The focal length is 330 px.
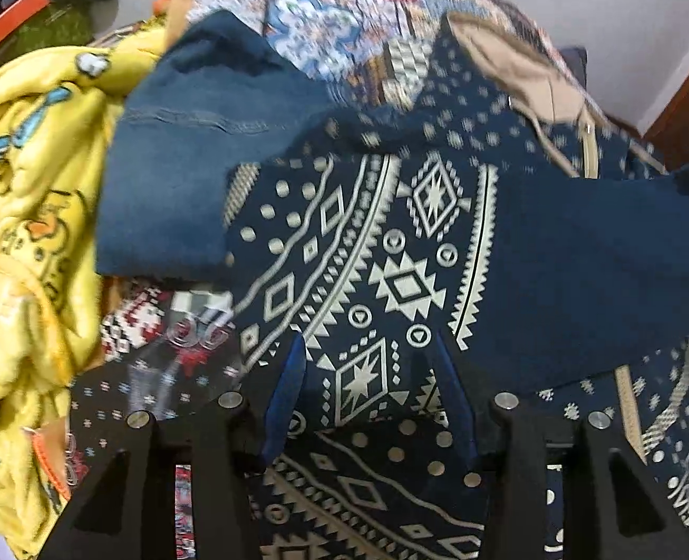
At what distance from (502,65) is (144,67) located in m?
0.398

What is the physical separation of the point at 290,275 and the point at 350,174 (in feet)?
0.228

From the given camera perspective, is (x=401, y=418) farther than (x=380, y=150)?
No

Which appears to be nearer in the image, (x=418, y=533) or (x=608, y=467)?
(x=608, y=467)

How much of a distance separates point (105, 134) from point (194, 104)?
9.4cm

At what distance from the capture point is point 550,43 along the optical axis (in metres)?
0.459

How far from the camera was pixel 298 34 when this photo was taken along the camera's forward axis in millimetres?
308

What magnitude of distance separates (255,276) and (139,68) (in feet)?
0.940

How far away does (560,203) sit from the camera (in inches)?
6.86

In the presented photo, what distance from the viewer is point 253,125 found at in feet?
0.852

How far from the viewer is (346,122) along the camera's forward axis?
0.187m

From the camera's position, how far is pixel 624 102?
115.1 centimetres

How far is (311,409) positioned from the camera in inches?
5.73

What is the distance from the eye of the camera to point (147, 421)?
0.224 ft

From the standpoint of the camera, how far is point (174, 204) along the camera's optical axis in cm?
19.8

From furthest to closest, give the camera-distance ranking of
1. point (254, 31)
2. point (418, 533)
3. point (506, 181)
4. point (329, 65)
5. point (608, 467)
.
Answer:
point (329, 65), point (254, 31), point (506, 181), point (418, 533), point (608, 467)

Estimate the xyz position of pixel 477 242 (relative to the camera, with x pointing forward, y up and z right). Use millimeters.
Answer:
(169, 20, 74)

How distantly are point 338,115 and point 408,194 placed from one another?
0.235ft

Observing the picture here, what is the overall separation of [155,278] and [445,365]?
213 millimetres

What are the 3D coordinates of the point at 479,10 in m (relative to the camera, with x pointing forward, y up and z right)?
(0.349, 0.428, 0.208)

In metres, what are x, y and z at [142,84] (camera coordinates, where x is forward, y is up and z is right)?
(0.217, 0.175, -0.194)

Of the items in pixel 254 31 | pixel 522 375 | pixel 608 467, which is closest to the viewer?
pixel 608 467

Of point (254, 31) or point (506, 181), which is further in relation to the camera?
point (254, 31)
